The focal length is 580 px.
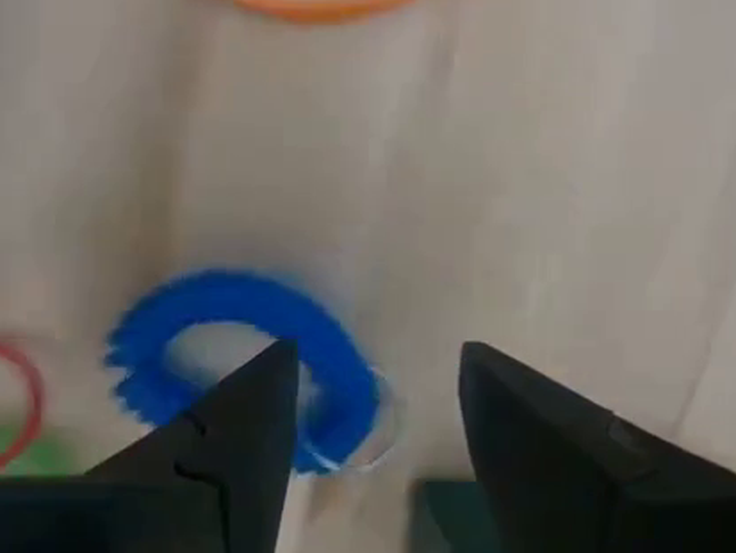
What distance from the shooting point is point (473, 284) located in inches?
5.25

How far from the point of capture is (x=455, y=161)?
124 mm

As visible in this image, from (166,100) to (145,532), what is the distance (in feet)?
0.299

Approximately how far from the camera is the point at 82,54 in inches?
4.15

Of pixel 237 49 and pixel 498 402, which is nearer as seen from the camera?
pixel 498 402

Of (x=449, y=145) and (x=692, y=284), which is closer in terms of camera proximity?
(x=449, y=145)

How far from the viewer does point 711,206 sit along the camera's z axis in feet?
0.454

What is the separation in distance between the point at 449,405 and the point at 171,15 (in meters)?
0.105

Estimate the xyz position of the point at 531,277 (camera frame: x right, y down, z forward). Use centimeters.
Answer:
(3.8, 0.0, 13.5)

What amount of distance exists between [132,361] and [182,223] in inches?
1.22

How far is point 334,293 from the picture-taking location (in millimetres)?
128

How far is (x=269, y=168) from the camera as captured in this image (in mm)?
118

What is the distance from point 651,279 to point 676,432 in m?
0.045

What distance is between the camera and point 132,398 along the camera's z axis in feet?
0.396

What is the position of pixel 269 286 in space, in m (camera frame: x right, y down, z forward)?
(-0.021, 0.002, 0.122)

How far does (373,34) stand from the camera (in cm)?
11.4
